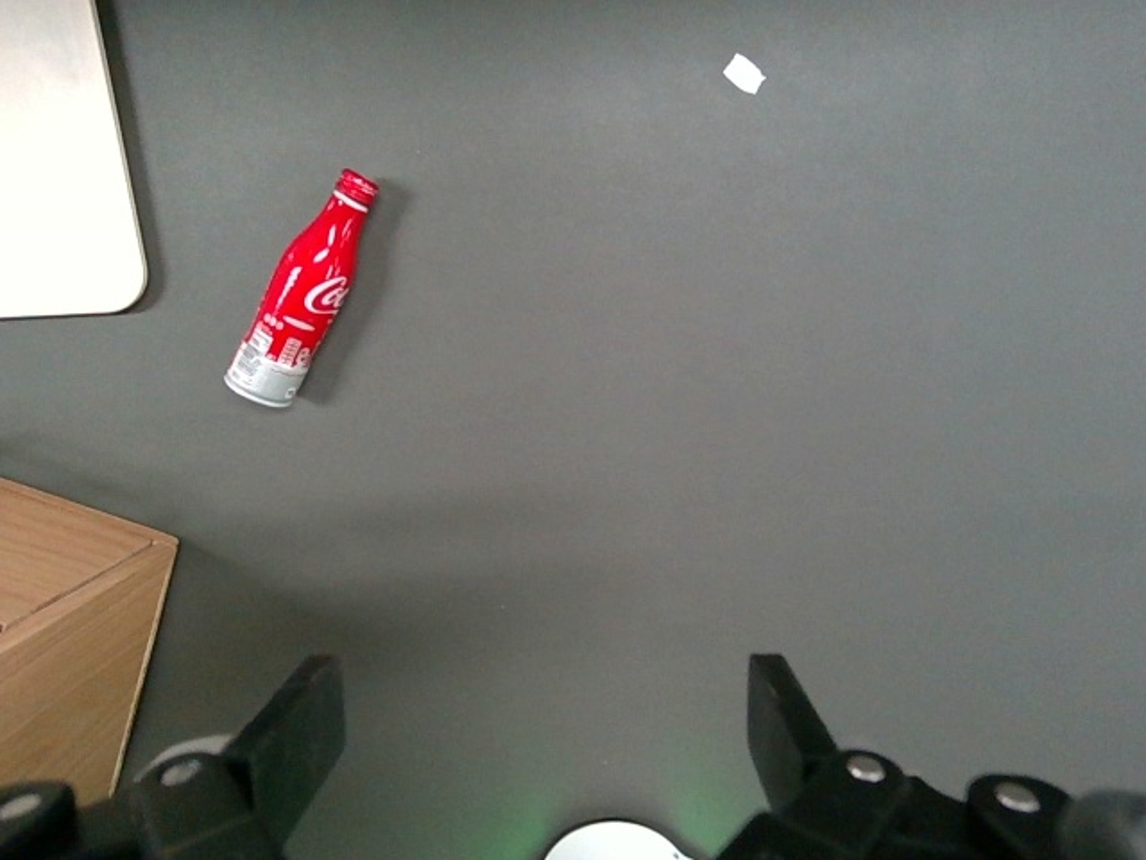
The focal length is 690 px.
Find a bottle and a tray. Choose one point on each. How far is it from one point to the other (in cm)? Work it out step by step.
Bottle: at (301, 296), depth ≈ 50.8 cm
Tray: at (63, 162), depth ≈ 52.7 cm
Gap in the image plane ≈ 22.1 cm
Depth gap = 52.7 - 50.8 = 1.9 cm
Total distance = √(gap in the image plane² + depth gap²) = √(22.1² + 1.9²) = 22.2 cm
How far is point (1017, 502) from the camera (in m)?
0.585
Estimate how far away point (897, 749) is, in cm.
63.5
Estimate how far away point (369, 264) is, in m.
0.545
